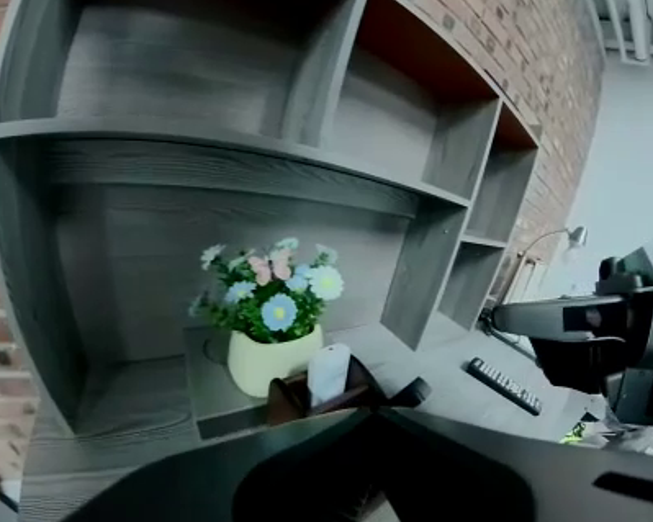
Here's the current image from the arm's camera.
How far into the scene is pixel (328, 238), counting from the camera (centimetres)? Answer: Close to 46 cm.
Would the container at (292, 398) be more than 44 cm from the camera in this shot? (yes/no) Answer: no
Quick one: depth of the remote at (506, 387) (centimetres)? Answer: It's about 38 cm away.
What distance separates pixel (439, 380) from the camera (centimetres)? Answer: Maybe 42 cm.
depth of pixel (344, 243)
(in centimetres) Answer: Around 48 cm.
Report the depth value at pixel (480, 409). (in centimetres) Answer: The depth is 35 cm.
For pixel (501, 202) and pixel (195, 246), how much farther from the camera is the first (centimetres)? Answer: Around 21 cm, I think.
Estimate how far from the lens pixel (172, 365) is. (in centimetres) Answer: 37 cm or so.
